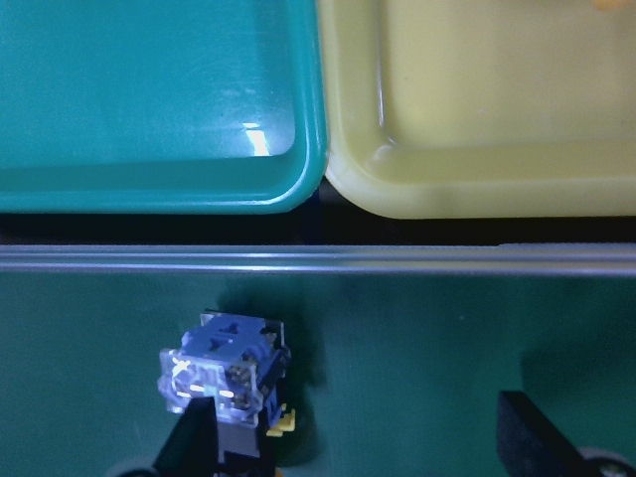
Out of point <138, 284> and point <59, 130>, which is closer in?
point <138, 284>

Tell me how far into the scene point <522, 237> sits, measured from the camera. Give it in millimeters. Roughly is fine.
179 millimeters

In this picture, how far from the camera is point <197, 79>? Give it in millimeters. Roughly is fine.
214 millimeters

What's the z-distance of point <114, 353> from the camera? Give it in millimeters. Roughly is fine.
197 millimeters

Is point <179, 19> at less than 100 millimeters from the camera?
no

Tell me how far into the scene point <231, 76> sits, measured from the camera. Give it in millimeters. Roughly is fine.
209 millimeters

